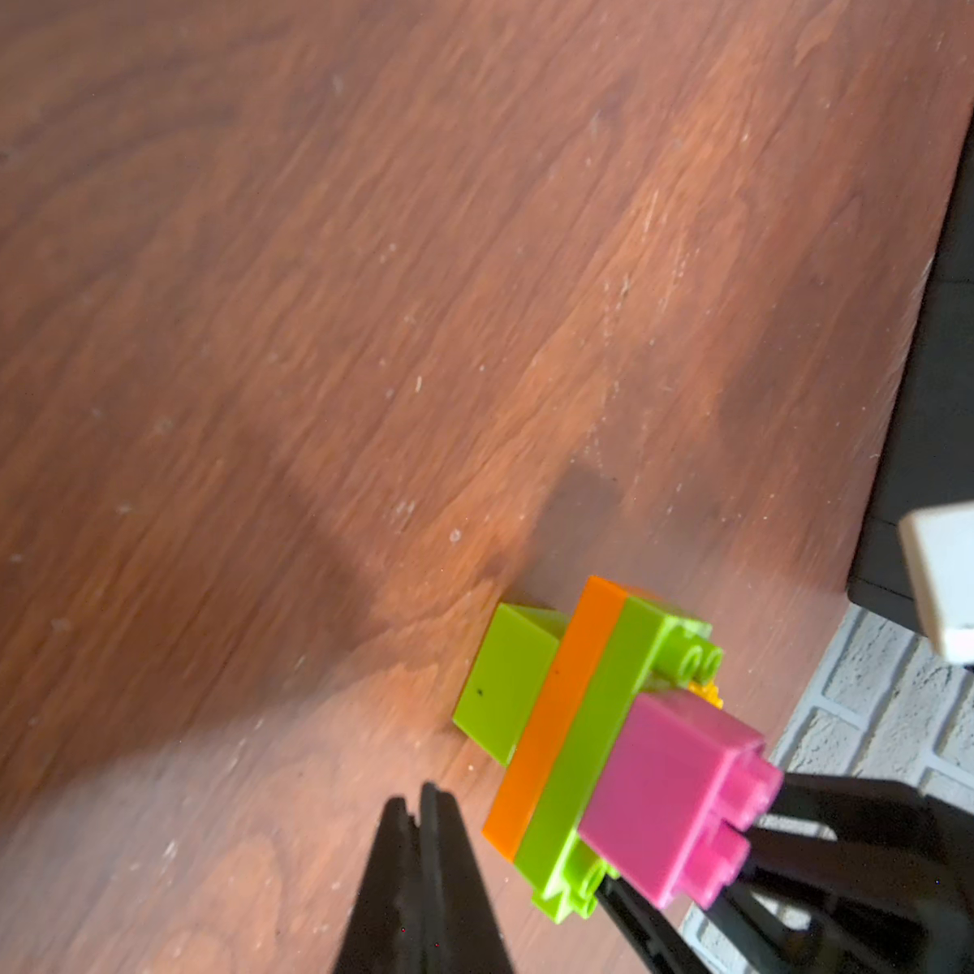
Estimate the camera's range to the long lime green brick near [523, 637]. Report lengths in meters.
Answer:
It's roughly 0.131 m from the lens.
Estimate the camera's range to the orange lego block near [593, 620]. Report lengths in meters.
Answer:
It's roughly 0.119 m from the lens.
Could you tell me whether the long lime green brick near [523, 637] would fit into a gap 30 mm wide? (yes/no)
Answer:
yes
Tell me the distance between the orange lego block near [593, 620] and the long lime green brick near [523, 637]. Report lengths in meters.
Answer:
It comes to 0.019 m.
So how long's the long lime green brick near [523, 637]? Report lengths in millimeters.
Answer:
Approximately 34 mm.
